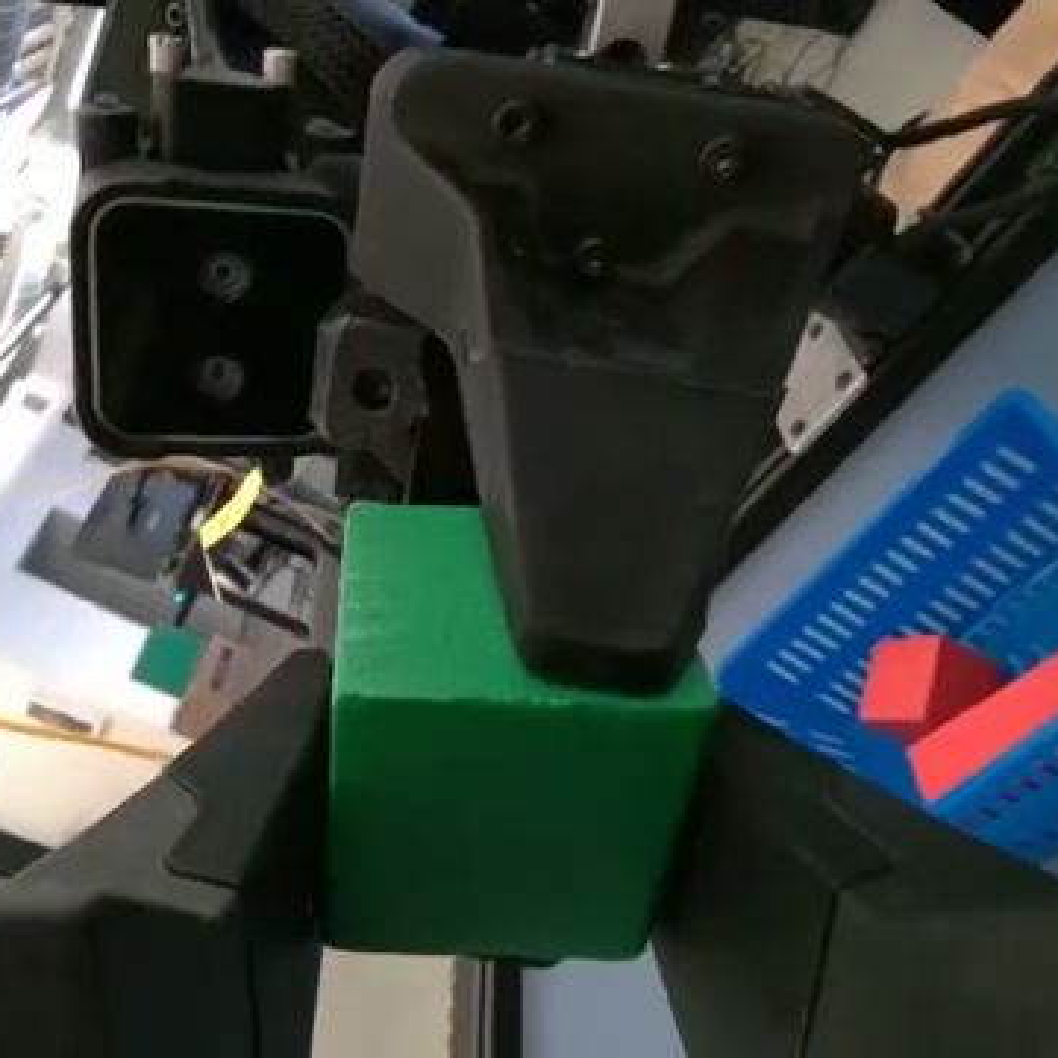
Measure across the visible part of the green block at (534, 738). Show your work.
True size ≈ 3.0 cm
Endpoints: (333, 725), (703, 749)
Size in the image = sqrt((703 - 333)^2 + (749 - 725)^2) = 371 px
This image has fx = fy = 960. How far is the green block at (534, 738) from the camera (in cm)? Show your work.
Depth = focal length * true size / size in the image = 960 * 3.0 / 371 = 7.8 cm
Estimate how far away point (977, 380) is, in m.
0.402
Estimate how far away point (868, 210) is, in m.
0.406
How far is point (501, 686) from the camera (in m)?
0.078
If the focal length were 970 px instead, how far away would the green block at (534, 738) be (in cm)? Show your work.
Depth = focal length * true size / size in the image = 970 * 3.0 / 371 = 7.8 cm
